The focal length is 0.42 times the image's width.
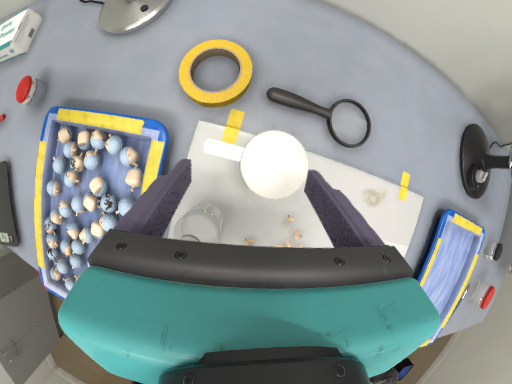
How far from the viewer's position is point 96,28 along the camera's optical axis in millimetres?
268

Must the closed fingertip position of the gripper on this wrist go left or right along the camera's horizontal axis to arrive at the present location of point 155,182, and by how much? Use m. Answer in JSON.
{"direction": "left", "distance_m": 0.065}

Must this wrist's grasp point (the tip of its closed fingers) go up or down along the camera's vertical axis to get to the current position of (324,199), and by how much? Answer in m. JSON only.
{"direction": "down", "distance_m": 0.022}

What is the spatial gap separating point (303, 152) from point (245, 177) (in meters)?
0.080

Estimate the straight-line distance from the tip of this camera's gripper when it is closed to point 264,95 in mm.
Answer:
176

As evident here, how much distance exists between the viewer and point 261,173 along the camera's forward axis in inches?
10.36

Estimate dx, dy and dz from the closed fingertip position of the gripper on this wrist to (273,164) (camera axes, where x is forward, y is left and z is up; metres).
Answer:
(0.056, -0.028, 0.018)

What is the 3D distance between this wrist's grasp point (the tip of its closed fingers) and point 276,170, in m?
0.066

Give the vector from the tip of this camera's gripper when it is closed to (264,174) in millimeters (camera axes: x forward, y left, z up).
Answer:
(56, -17, 5)

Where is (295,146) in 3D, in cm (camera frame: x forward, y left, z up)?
(26.3, -4.9, 5.7)

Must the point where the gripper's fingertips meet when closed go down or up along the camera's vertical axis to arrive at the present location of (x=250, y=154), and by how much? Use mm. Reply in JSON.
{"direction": "up", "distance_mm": 29}

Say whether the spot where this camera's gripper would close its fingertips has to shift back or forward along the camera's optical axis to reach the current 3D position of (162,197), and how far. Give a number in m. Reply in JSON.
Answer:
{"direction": "back", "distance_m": 0.082}

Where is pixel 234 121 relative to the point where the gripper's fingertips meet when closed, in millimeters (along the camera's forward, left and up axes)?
(111, 27, 92)

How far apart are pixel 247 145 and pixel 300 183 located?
82 mm

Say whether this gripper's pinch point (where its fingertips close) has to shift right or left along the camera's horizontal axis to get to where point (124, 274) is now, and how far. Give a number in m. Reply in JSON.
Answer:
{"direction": "left", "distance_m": 0.036}

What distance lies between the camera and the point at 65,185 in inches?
11.78

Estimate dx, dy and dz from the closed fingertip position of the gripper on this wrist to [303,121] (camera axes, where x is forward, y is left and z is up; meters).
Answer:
(0.119, -0.082, 0.097)

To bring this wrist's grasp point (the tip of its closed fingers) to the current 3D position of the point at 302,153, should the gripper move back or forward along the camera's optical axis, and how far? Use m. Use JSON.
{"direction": "forward", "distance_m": 0.057}

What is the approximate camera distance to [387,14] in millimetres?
266

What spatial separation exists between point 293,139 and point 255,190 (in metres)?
0.080
